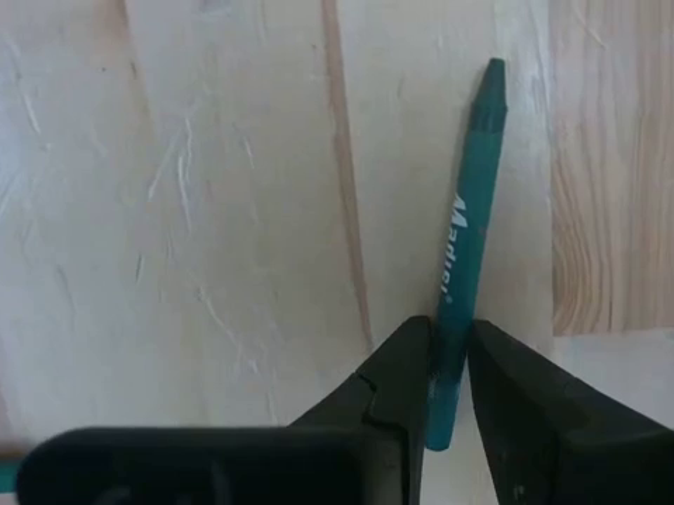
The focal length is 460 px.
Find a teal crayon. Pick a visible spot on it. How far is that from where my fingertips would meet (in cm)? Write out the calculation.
Where the fingertips would meet: pixel (449, 334), depth ≈ 10.9 cm
Teal crayon: pixel (471, 209), depth ≈ 9.0 cm
Forward = object depth - fingertip depth = 9.0 - 10.9 = -1.9 cm
Right of the fingertips ≈ 0.2 cm
Down from the fingertips ≈ -2.8 cm
Straight-line distance = sqrt(forward^2 + right^2 + down^2) = sqrt((-1.9)^2 + 0.2^2 + (-2.8)^2) = 3.4 cm
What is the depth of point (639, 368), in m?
0.099
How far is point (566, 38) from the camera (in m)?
0.083
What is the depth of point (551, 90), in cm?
8.5
